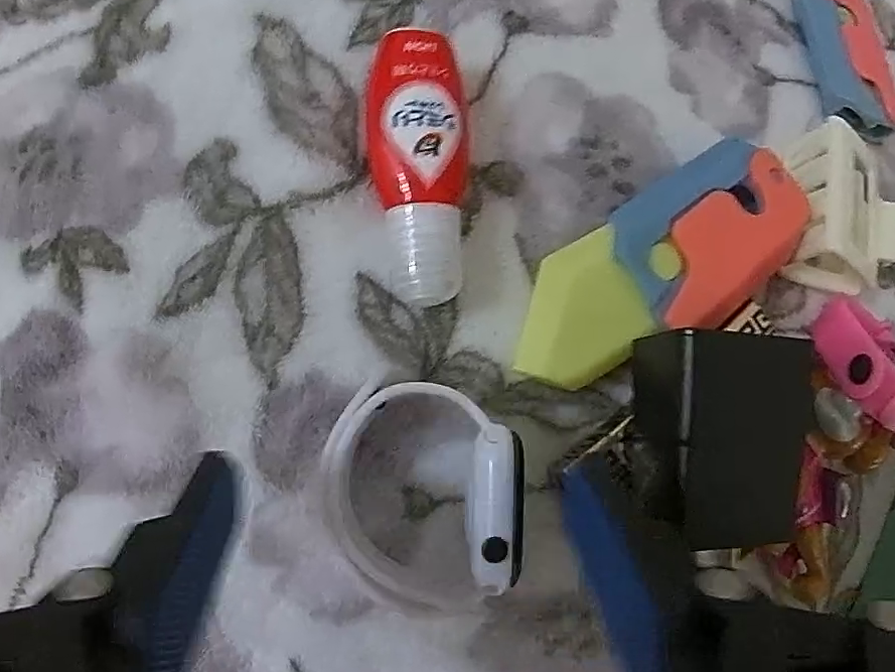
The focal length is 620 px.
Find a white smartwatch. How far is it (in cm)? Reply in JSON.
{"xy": [492, 501], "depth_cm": 12.7}
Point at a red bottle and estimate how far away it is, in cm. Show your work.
Position in the image: (414, 83)
Edges: (369, 166), (467, 166)
Apparent span = 467 - 369 = 98 px
True span: about 2.5 cm
Distance = focal length * true span / apparent span = 620 * 2.5 / 98 = 15.8 cm
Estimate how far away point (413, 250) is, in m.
0.153
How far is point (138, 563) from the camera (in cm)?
7.8
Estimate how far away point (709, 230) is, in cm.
15.6
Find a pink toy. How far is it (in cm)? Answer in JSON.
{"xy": [873, 369], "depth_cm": 12.6}
